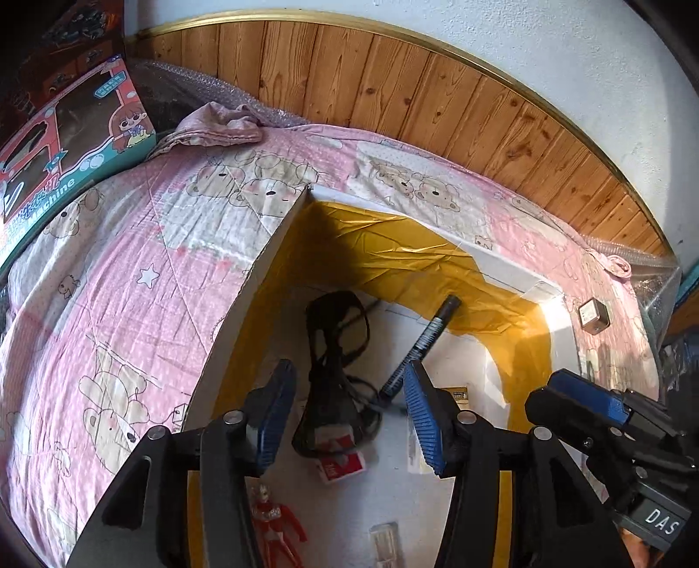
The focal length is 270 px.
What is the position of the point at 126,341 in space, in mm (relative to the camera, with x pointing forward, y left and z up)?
(190, 216, -44)

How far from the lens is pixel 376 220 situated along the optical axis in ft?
0.564

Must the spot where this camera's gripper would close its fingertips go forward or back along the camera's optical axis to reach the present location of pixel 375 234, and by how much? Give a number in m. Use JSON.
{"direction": "forward", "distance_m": 0.052}

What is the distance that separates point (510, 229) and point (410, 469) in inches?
16.77

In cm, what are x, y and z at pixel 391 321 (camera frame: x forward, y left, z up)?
(26.1, -4.1, -2.5)

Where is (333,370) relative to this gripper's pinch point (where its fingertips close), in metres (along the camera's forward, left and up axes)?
(0.091, 0.013, -0.028)

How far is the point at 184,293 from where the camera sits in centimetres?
23.1

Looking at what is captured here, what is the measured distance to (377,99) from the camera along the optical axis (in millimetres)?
371

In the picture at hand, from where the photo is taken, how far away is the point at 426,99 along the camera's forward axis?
35.4 cm

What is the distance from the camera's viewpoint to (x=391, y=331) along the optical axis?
256 millimetres

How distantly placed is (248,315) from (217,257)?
0.157 m

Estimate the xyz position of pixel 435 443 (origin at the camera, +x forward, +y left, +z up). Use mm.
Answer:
(71, -27, -45)

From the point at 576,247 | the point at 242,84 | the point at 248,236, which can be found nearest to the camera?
the point at 248,236

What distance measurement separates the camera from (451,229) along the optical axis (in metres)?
0.364

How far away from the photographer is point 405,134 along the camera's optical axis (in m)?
0.423

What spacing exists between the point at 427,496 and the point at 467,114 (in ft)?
1.792

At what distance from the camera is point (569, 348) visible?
15.3cm

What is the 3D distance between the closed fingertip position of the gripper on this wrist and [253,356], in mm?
73

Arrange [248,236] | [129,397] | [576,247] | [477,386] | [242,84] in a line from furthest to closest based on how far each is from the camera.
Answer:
[576,247] → [242,84] → [248,236] → [477,386] → [129,397]

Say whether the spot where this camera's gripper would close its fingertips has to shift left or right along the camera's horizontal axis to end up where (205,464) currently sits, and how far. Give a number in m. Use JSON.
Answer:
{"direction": "left", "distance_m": 0.038}

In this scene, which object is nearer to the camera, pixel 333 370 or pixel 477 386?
pixel 333 370

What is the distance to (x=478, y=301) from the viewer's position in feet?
0.717

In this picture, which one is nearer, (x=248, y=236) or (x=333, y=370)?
(x=333, y=370)

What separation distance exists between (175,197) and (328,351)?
0.284 meters

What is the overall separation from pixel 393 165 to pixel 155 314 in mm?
411

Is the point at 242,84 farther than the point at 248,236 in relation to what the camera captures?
Yes

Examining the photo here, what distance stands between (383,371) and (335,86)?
0.452 m
